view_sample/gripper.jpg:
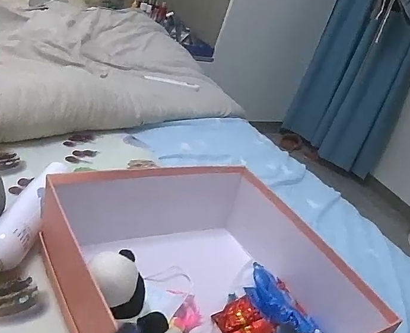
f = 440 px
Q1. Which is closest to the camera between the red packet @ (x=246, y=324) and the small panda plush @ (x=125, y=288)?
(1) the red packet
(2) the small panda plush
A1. (2) the small panda plush

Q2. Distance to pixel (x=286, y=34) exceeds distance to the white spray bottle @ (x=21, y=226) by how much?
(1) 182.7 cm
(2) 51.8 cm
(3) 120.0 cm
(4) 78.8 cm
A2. (1) 182.7 cm

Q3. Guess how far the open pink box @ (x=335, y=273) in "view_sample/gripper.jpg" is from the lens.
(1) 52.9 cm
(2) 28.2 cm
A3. (1) 52.9 cm

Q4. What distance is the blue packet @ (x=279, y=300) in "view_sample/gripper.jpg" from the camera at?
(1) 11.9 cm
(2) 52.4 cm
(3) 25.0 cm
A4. (2) 52.4 cm

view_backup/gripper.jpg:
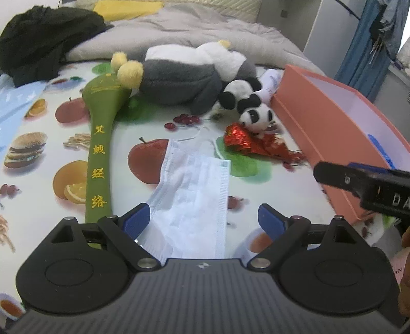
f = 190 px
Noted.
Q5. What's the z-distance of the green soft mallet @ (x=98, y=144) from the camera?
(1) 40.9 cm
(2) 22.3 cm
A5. (2) 22.3 cm

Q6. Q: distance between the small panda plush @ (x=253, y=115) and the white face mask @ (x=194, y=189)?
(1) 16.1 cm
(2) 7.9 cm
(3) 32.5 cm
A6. (1) 16.1 cm

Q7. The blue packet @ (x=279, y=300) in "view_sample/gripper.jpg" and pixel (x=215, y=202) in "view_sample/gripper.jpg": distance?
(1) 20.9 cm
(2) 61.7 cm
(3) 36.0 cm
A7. (1) 20.9 cm

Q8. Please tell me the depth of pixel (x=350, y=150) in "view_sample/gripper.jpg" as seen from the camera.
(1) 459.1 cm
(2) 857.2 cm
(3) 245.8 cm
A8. (3) 245.8 cm

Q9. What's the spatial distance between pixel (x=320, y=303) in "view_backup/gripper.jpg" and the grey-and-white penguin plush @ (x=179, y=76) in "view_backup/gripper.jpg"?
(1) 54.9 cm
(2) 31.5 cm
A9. (2) 31.5 cm

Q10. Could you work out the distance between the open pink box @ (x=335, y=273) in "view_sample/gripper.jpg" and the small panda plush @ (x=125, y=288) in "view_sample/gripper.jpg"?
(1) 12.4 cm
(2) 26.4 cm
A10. (2) 26.4 cm

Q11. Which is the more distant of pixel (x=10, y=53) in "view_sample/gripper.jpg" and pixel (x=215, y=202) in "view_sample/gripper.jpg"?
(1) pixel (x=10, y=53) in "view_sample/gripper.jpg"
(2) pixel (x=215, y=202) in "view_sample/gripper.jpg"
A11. (1) pixel (x=10, y=53) in "view_sample/gripper.jpg"

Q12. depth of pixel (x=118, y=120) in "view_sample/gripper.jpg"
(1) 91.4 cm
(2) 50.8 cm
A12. (1) 91.4 cm

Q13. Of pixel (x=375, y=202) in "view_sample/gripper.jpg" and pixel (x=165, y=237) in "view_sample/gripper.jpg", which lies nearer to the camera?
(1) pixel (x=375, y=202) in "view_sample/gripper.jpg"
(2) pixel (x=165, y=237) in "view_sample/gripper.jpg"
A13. (2) pixel (x=165, y=237) in "view_sample/gripper.jpg"

